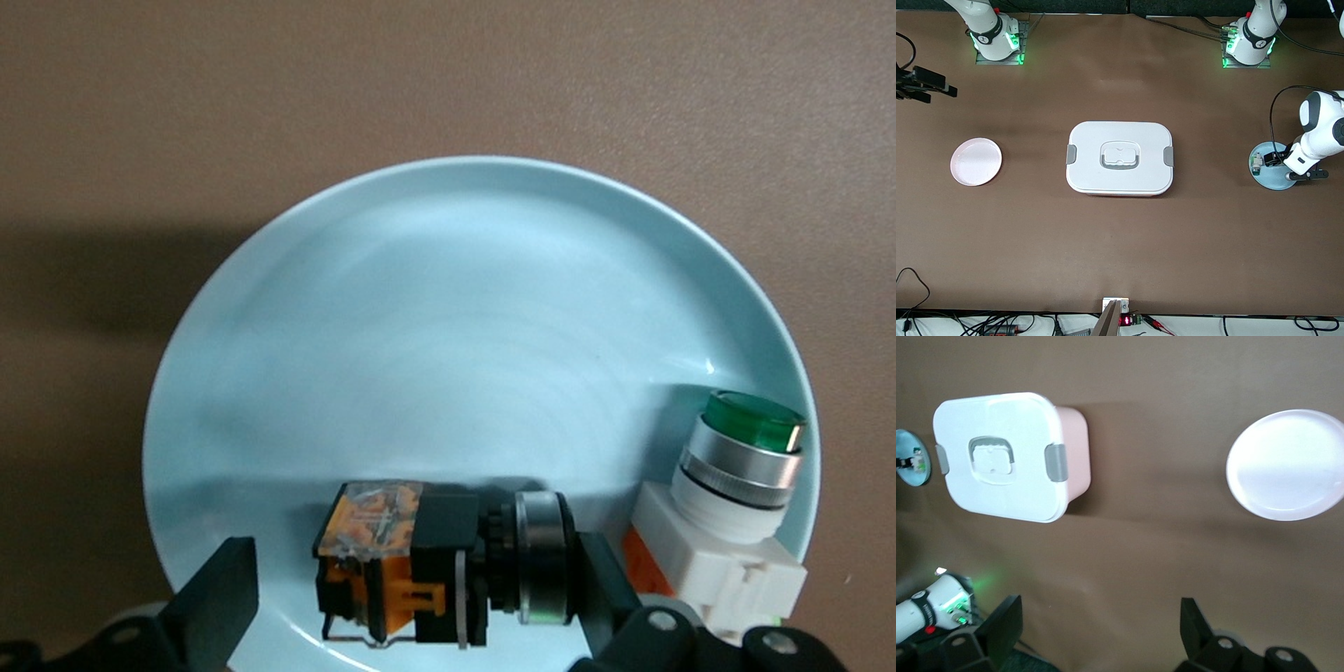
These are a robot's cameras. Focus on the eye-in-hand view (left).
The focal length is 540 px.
### Compute the norm of the vector from the orange switch at 418,559 to the surface at 260,440. Use inches.
2.4 inches.

### Compute the norm of the vector from the light blue plate at 463,281 to the surface at 80,419. Use inches.
4.9 inches.

### Compute the norm of the vector from the surface at 553,384 to the white-and-green switch at 730,489. Use inches.
2.0 inches.

